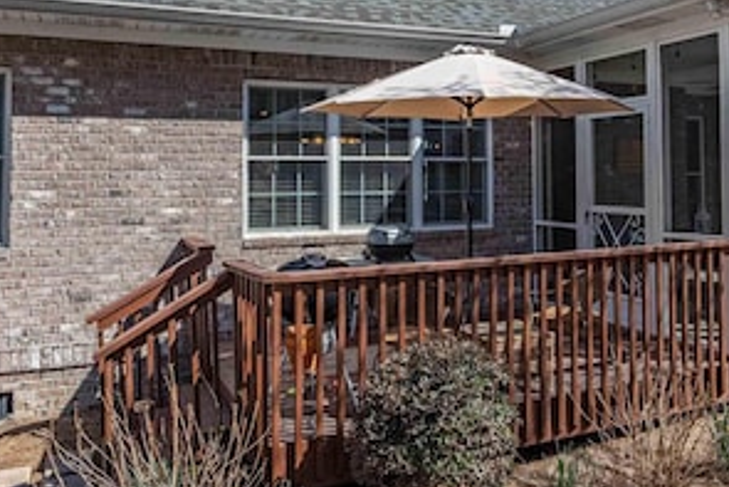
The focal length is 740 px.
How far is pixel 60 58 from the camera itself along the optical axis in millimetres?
6574

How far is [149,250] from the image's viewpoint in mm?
6992

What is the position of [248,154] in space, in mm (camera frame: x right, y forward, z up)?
(-1099, 7296, 900)

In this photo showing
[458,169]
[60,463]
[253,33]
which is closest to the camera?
[60,463]

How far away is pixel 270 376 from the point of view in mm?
4144

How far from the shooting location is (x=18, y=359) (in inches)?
260

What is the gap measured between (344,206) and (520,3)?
3538 millimetres

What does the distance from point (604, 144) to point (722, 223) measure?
1.53 m

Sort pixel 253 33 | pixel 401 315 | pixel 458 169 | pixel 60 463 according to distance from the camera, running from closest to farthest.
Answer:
pixel 401 315 → pixel 60 463 → pixel 253 33 → pixel 458 169

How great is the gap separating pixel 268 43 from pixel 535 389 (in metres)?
4.07

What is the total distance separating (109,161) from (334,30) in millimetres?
2344

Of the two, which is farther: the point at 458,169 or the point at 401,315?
the point at 458,169

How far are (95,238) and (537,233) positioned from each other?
14.8 feet

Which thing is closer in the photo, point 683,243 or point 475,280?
point 475,280

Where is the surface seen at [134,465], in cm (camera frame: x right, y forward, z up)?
(-105, 374, -101)

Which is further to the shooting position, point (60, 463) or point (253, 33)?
point (253, 33)

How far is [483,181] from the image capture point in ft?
26.7

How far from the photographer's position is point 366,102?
548cm

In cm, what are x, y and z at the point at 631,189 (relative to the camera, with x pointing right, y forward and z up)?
(251, 668, 52)

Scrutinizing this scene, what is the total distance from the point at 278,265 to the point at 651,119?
379 cm

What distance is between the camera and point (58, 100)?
6584 millimetres

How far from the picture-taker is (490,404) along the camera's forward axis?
13.2 feet

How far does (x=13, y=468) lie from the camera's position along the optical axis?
18.7 ft
